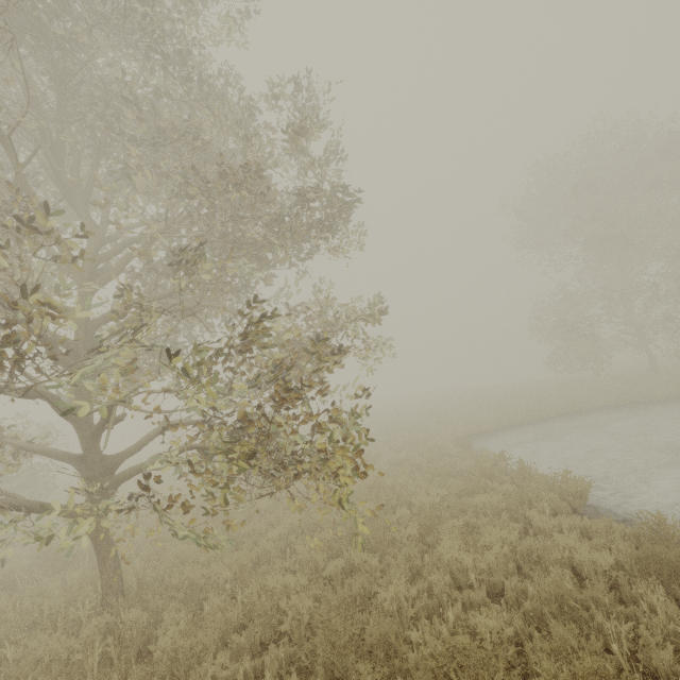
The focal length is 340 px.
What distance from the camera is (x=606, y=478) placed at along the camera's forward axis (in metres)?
9.27

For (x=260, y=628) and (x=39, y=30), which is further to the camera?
(x=39, y=30)

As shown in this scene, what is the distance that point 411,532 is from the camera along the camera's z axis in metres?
6.47

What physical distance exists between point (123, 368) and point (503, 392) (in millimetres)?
31623

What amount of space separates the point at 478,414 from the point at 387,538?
14148 mm

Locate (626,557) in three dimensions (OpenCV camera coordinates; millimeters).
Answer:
(4303, 3265, 5109)

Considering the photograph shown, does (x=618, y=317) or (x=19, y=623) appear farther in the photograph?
(x=618, y=317)

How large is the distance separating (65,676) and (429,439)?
13669 millimetres

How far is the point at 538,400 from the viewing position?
21969 millimetres

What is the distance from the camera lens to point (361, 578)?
5484 mm

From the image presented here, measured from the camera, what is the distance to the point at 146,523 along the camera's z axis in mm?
10570

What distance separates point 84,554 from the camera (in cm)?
920

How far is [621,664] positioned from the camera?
12.2ft

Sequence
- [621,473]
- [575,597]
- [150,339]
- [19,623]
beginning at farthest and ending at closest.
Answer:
[621,473], [150,339], [19,623], [575,597]

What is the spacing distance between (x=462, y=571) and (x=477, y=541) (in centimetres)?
70

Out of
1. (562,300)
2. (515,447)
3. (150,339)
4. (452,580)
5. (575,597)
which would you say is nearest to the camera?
(575,597)

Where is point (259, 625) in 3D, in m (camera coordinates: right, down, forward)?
(-1.20, 4.27, 5.09)

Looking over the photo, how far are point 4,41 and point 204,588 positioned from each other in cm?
1084

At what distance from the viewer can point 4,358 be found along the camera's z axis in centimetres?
379

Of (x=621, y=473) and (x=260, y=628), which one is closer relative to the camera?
(x=260, y=628)

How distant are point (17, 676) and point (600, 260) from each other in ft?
94.4

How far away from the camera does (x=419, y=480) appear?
32.1 ft

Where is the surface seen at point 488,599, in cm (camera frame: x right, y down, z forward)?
(209, 366, 479)
